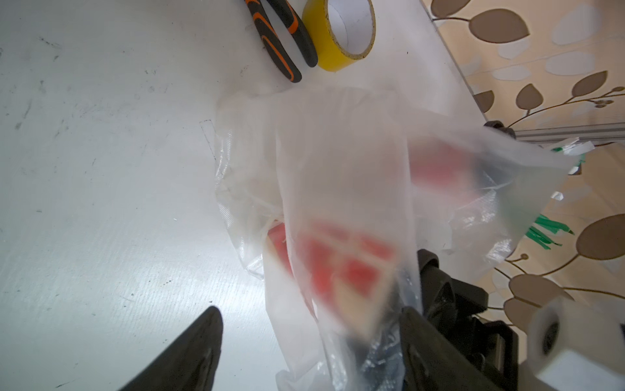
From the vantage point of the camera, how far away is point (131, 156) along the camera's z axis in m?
0.203

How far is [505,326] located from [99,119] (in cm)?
39.2

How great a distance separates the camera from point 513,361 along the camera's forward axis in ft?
0.539

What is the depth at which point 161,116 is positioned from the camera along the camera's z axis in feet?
0.698

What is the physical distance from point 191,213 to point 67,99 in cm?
12.9

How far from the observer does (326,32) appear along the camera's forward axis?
0.259 m

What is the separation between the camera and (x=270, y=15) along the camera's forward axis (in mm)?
261

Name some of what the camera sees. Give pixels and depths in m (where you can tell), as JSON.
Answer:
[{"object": "yellow tape roll", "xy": [341, 30], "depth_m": 0.321}, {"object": "clear plastic carrier bag", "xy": [338, 169]}]

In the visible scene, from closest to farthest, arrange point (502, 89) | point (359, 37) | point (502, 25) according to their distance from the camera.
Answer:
1. point (359, 37)
2. point (502, 25)
3. point (502, 89)

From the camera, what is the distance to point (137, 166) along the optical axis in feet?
0.678

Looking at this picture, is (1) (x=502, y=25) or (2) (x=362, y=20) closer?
(2) (x=362, y=20)

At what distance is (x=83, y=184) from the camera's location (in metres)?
0.187

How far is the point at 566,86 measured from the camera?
0.517 meters

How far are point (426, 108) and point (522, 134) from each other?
0.490 meters

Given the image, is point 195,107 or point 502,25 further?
point 502,25

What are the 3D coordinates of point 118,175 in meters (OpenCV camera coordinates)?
(-0.178, -0.017, 0.199)

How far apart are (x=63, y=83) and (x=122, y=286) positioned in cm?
17.2

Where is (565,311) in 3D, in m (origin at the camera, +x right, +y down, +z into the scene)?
(0.138, 0.059, 0.118)
